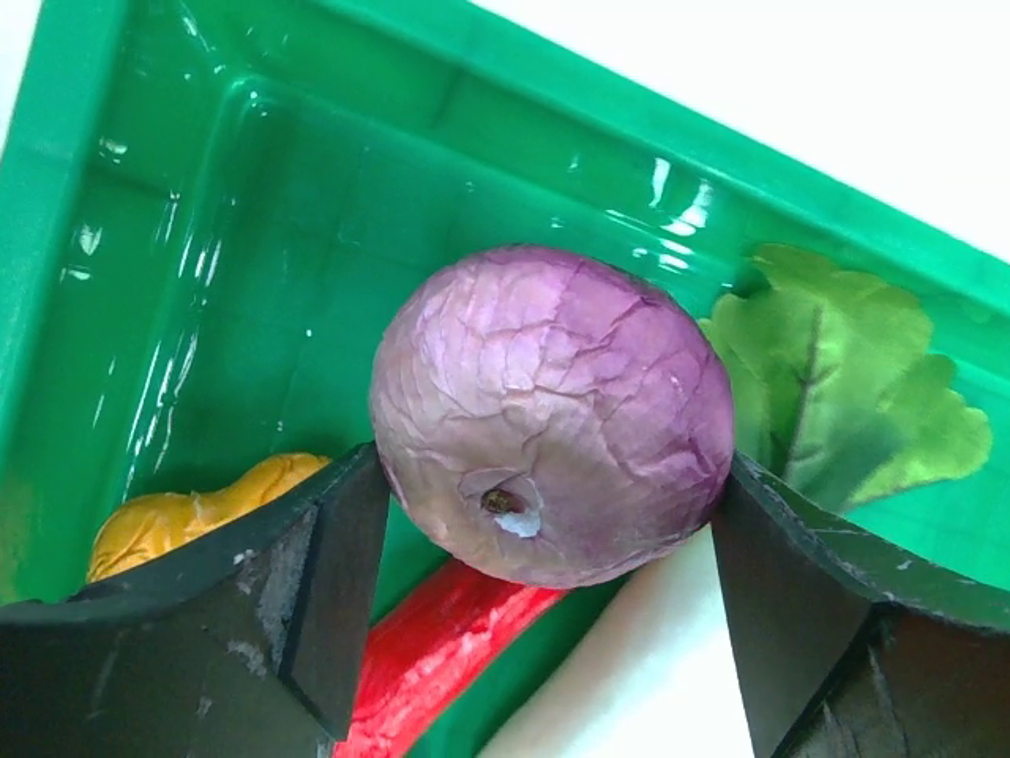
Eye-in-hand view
**If the purple onion and the green leaf were swept rightward together in the camera's view, which of the green leaf or the purple onion would be at the back, liable to be bumped from behind?**
The purple onion

**To get the red chili at [442, 632] sliding toward the green leaf, which side of it do I hit, left or right, camera view?**
Left

**Towing the green leaf and the purple onion away from the lens together, is the purple onion the trailing one?**
Yes

**Relative to the green tray at [16, 269], is steering to the left a move toward or away from it?**
Toward

**A shout from the camera bounces off each object. Which of the green leaf or the purple onion sends its echo back quicker?**
The purple onion

